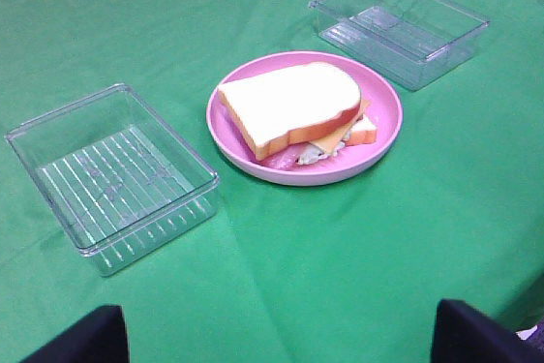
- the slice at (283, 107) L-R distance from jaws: 1.1cm right
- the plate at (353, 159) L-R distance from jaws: 8.5cm right
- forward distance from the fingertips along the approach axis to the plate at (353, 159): 38.5cm
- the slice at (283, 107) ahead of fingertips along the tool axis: 39.3cm
